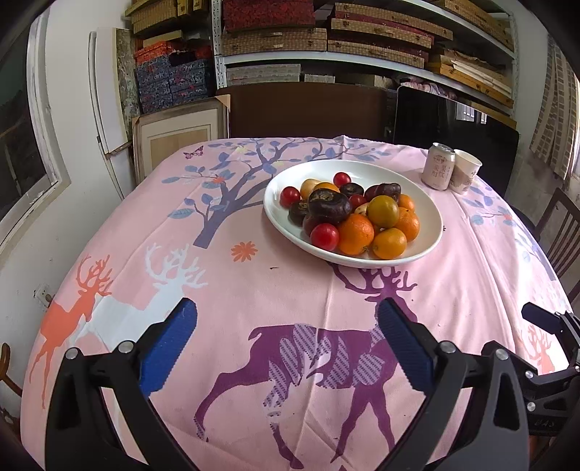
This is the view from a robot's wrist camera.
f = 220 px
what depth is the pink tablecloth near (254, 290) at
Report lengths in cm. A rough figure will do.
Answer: It's about 23 cm away.
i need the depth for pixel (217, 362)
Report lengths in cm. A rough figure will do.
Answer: The depth is 17 cm.
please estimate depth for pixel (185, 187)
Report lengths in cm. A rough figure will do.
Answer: Somewhere near 39 cm.
